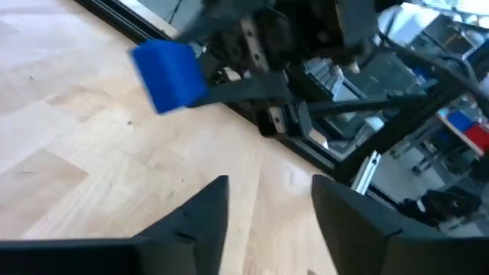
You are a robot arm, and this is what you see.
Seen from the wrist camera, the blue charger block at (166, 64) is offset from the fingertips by 48mm left.
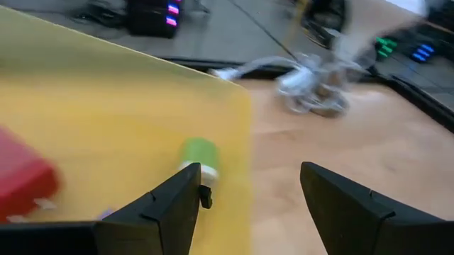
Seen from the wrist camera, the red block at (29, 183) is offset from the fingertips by 121mm left.
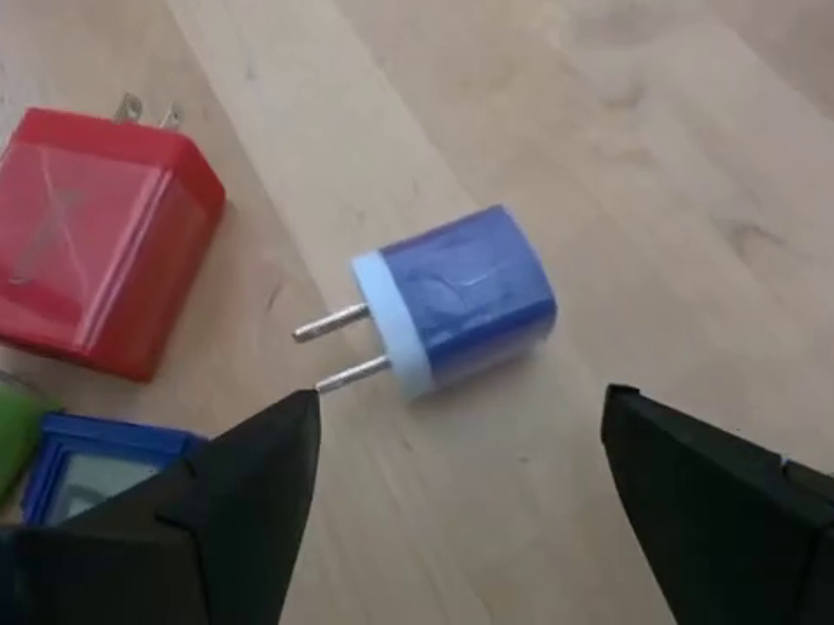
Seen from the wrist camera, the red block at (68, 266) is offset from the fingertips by 83mm left.
